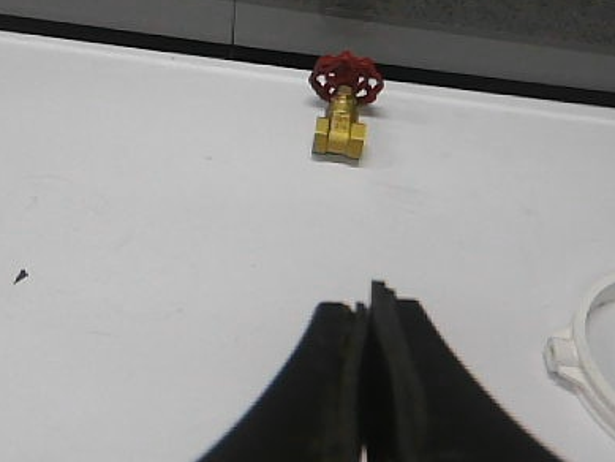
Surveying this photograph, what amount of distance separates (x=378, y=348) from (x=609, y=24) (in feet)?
1.66

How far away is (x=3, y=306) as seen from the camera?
41.1 centimetres

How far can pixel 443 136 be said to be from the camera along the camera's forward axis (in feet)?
1.80

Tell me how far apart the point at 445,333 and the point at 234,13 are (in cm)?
28.5

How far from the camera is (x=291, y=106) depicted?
0.56 m

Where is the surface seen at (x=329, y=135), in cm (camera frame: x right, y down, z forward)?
(1.4, -6.3, 50.7)

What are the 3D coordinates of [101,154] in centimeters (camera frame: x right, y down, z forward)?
(-12.9, -4.9, 49.9)

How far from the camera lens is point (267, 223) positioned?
18.59 inches

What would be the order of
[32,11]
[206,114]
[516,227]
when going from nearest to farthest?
[516,227], [206,114], [32,11]

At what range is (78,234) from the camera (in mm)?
450

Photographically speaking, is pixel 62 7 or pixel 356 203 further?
pixel 62 7

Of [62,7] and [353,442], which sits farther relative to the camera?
[62,7]

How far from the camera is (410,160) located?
52.8cm

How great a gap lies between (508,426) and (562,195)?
1.515 ft

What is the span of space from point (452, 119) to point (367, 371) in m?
0.47

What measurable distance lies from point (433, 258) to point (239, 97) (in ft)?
0.63

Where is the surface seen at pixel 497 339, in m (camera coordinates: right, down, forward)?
(0.105, 0.060, 0.427)

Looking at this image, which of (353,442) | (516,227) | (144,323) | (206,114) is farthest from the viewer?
(206,114)

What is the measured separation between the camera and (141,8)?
56.7cm

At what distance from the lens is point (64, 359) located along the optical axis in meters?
0.39

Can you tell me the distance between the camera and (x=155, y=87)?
1.818 feet

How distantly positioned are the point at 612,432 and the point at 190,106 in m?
0.34

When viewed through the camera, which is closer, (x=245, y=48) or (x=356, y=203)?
(x=356, y=203)
